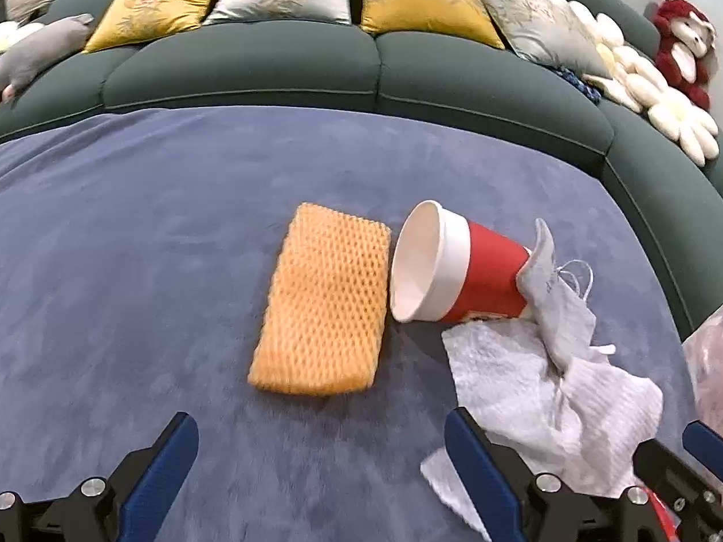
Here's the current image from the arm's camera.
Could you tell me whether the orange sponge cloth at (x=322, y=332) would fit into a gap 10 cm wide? yes
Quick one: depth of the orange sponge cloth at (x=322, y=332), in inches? 7.3 in
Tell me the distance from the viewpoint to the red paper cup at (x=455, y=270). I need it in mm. 163 mm
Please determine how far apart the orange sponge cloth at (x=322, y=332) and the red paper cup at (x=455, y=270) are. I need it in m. 0.075 m
